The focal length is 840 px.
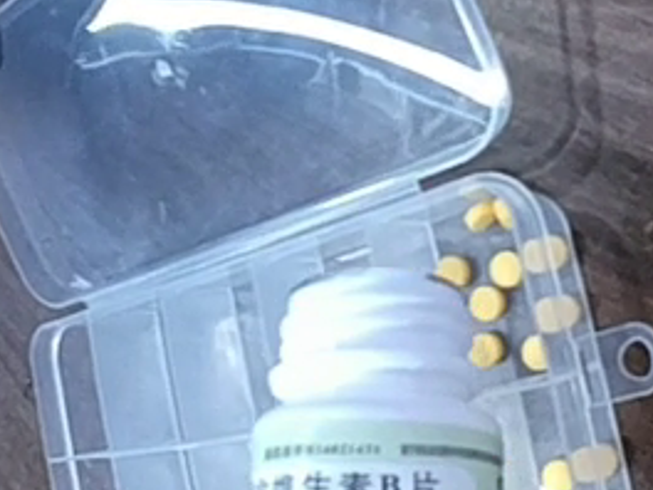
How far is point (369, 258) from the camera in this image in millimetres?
142

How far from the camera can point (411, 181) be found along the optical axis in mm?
137

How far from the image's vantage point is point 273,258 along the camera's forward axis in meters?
0.155

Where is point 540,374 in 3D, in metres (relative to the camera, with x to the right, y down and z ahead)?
(0.033, 0.021, 0.128)

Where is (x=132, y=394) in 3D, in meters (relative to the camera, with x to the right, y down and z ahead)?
(-0.042, 0.033, 0.177)

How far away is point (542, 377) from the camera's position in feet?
0.419

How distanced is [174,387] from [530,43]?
97mm

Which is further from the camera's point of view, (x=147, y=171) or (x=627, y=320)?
(x=147, y=171)

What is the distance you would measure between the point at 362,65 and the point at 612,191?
4.6 cm

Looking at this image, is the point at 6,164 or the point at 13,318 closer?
the point at 6,164

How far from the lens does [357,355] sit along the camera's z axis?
9.0cm

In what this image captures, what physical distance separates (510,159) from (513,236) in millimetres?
16

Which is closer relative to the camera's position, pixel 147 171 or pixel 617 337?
pixel 617 337

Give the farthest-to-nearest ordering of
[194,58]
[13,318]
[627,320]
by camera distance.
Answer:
1. [13,318]
2. [194,58]
3. [627,320]

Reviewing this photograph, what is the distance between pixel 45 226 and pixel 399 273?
12.3 cm

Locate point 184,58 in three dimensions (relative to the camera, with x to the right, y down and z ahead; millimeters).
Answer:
(-28, -36, 159)

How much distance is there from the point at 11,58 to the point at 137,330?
0.066 metres

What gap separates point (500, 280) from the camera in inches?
5.08

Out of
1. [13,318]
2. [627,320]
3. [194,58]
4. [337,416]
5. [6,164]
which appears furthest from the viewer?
[13,318]

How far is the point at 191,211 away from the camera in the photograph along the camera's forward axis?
0.173m

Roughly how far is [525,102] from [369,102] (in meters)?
0.026

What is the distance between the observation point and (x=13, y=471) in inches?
9.12

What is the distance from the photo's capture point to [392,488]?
0.084 m
